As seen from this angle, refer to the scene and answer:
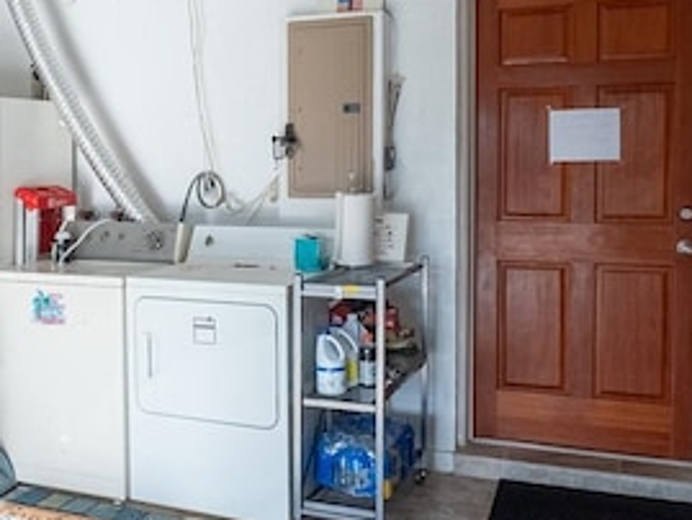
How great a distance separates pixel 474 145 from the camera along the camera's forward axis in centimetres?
398

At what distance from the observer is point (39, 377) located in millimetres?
3523

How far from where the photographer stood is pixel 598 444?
404 centimetres

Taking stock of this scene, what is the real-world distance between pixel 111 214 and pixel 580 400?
2.21m

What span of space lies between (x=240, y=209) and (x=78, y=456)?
131 cm

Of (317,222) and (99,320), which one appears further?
(317,222)

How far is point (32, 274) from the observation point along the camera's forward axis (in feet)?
11.5

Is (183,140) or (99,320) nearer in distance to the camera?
(99,320)

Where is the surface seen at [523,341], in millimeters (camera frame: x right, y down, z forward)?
(733, 336, 4065)

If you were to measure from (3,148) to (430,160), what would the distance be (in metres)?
1.83

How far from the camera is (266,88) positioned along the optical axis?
13.2 ft

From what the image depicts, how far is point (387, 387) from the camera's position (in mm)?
3330

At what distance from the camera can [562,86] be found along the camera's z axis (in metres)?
3.87

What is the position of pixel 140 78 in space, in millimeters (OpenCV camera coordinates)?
(-977, -862, 4184)

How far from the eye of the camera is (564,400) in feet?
13.3

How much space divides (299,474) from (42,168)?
1.83 m

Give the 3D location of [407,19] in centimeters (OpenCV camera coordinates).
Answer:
(25, -101, 384)

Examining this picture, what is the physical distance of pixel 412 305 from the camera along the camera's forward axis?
399 cm

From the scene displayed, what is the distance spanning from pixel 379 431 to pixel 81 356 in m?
1.17

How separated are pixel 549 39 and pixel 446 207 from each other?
2.62 ft
